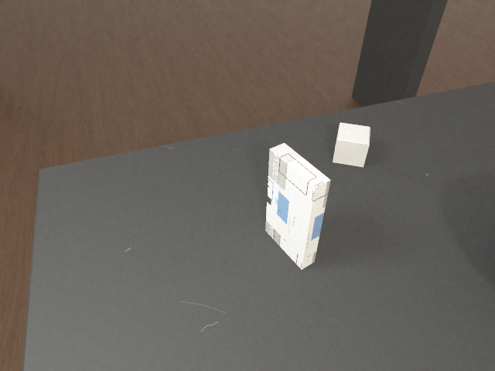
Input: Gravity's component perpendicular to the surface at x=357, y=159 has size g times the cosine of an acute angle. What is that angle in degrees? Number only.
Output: 90
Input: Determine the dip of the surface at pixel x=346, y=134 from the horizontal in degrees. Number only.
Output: 0
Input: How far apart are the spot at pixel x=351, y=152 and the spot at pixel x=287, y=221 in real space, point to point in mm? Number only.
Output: 132
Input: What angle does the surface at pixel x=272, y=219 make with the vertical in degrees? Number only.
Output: 0
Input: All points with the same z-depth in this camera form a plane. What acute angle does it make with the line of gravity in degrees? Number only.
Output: 43
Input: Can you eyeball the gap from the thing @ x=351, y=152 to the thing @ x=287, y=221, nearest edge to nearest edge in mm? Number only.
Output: 104
